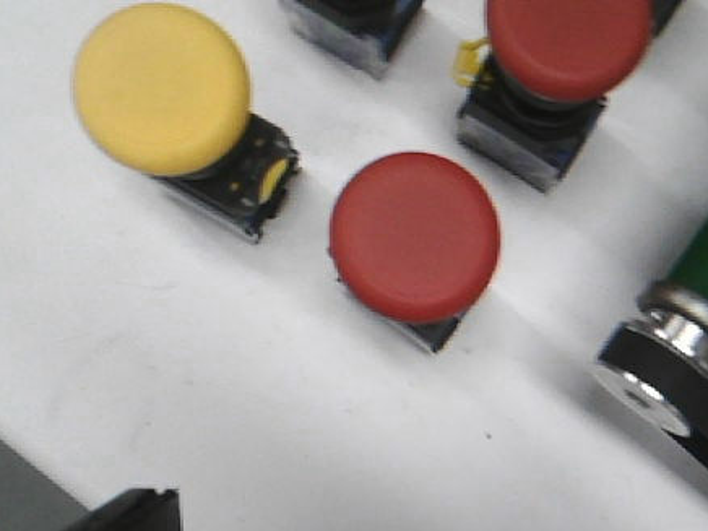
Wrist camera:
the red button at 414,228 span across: 1.5 in
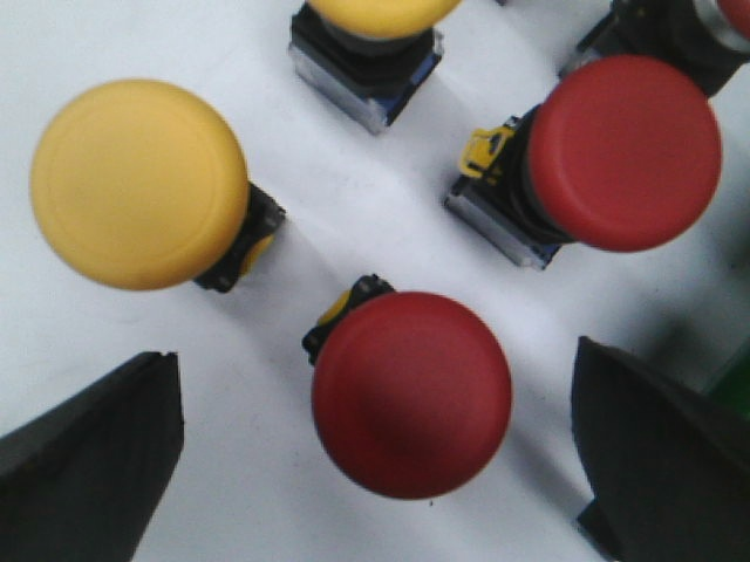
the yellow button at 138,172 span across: 1.5 in
